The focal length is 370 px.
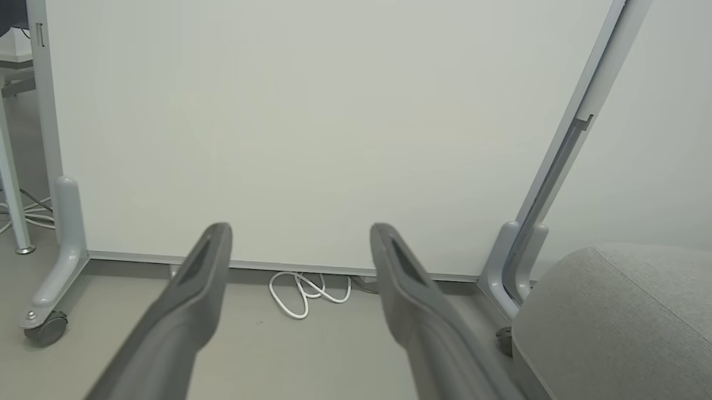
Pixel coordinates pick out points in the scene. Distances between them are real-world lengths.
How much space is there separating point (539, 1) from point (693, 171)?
1.957ft

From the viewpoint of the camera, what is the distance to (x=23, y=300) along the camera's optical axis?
652 mm

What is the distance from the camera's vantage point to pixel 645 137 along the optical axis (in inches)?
33.72

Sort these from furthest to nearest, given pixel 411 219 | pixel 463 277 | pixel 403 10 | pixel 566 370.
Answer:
pixel 463 277 > pixel 411 219 > pixel 403 10 > pixel 566 370

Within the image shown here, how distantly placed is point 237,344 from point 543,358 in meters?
0.54

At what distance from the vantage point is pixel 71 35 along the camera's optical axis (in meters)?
0.54

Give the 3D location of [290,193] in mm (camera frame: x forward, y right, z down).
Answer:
(752, -134, -13)

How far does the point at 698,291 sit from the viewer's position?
51.2 cm

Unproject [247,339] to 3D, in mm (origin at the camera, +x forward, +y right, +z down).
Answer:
(708, -214, 277)

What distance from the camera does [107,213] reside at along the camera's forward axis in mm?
689

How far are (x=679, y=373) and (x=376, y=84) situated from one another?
0.58 meters

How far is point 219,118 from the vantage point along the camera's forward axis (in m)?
0.65

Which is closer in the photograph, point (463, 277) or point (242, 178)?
point (242, 178)

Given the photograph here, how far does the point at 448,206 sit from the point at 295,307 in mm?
409

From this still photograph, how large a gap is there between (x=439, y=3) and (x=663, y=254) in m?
0.54

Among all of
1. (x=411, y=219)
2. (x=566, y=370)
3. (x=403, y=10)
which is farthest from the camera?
(x=411, y=219)

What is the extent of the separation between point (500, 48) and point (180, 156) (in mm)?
625

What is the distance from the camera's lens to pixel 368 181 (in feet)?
2.54

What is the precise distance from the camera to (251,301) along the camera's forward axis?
0.80m

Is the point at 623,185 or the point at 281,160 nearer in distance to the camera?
the point at 281,160

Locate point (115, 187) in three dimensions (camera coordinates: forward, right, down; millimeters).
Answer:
(669, -467, -26)

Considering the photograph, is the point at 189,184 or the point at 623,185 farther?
the point at 623,185

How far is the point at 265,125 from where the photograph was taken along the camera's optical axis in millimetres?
677
